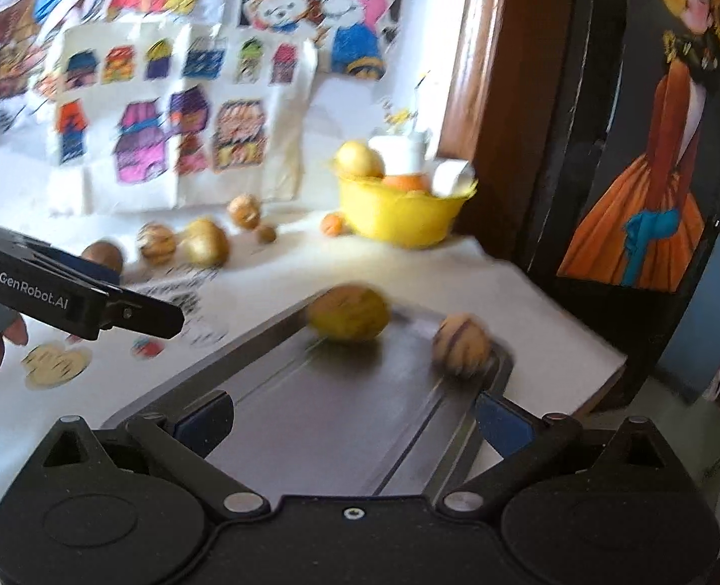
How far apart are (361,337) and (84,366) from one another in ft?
0.805

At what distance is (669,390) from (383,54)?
1851mm

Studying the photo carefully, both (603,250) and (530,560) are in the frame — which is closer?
(530,560)

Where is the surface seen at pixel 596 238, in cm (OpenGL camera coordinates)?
(55.9, 13.2, -75.8)

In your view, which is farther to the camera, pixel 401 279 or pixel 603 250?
pixel 603 250

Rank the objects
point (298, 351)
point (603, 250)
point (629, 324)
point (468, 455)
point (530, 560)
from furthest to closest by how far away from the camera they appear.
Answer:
point (629, 324) > point (603, 250) > point (298, 351) > point (468, 455) > point (530, 560)

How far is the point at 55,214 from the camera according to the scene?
1.189ft

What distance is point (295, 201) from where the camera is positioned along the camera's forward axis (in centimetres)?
59.3

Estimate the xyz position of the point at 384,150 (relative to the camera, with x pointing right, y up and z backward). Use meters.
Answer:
(0.033, 0.192, -0.483)

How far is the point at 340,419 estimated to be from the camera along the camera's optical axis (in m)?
0.256

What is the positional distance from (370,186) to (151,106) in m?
0.310

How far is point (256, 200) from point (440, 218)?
10.14 inches

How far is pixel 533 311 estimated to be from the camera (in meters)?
0.446

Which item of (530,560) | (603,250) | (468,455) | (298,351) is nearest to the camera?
(530,560)

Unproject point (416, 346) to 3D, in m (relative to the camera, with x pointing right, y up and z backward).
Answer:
(0.052, -0.049, -0.342)

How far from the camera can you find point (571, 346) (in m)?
0.389

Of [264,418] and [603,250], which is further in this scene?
[603,250]

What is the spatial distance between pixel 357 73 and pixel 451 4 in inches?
8.46

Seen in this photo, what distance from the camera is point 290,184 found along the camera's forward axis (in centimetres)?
57.1

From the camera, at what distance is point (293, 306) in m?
0.361

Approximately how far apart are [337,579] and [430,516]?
0.74 inches

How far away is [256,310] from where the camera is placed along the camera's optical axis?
361 mm

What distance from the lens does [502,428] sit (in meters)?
0.109
